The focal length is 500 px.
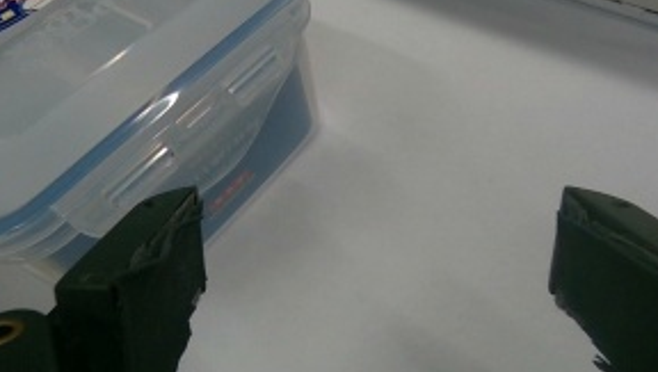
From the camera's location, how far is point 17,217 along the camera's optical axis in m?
0.118

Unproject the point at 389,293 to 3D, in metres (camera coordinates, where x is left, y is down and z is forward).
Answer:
(-0.020, 0.036, 0.167)

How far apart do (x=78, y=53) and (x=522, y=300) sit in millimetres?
157

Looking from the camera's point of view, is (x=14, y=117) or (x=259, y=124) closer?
(x=14, y=117)

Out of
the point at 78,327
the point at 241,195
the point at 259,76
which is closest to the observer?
the point at 78,327

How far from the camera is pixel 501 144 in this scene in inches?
7.60

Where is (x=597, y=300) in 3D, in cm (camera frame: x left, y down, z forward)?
(-4.5, 1.9, 8.2)

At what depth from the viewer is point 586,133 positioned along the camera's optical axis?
7.48 inches

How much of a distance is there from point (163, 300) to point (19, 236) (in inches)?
2.45

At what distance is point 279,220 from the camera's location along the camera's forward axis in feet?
0.618

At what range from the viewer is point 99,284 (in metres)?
0.065

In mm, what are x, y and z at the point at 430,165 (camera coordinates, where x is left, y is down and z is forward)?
(-40, -8, 193)

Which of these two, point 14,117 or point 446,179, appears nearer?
point 14,117

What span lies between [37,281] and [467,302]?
157mm

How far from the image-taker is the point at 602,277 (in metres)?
0.080

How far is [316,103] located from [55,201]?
11.9 cm

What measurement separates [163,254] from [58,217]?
0.195 feet

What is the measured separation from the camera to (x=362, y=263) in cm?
17.4

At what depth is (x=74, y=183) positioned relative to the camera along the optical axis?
0.122 metres

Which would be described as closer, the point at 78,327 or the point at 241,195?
the point at 78,327

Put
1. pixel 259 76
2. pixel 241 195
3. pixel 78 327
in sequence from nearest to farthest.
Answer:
pixel 78 327 → pixel 259 76 → pixel 241 195

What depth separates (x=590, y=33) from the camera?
8.60 inches

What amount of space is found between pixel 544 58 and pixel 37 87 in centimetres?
19.3
